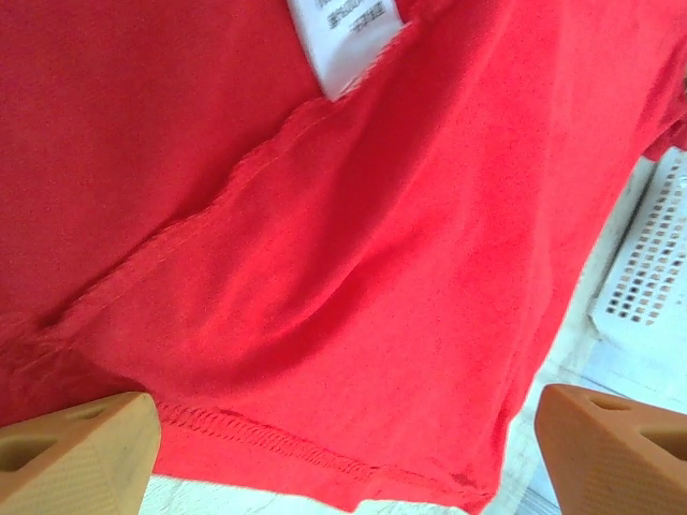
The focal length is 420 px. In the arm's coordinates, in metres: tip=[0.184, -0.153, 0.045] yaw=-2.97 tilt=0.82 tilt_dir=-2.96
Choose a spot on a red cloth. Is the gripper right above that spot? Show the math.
Red cloth: at (333, 284)
Spot straight below the gripper: (254, 343)
Offset right in the picture ~ 0.025 m
Offset up in the picture ~ 0.011 m
Picture right, in the arm's axes = (cos(yaw), sin(yaw)) = (cos(-2.97), sin(-2.97)) = (-0.985, -0.171)
Picture up, in the arm's axes = (-sin(yaw), cos(yaw)) = (0.171, -0.985)
Move = offset right * picture right + offset up * picture up = 0.025 * (-0.985, -0.171) + 0.011 * (0.171, -0.985) = (-0.023, -0.015) m
Target = tip + move = (0.184, -0.153) + (-0.023, -0.015) = (0.161, -0.168) m
Length of the move = sqrt((-0.023)**2 + (-0.015)**2) = 0.027 m
Lined up (within 0.02 m)? 0.027 >= 0.02, so no
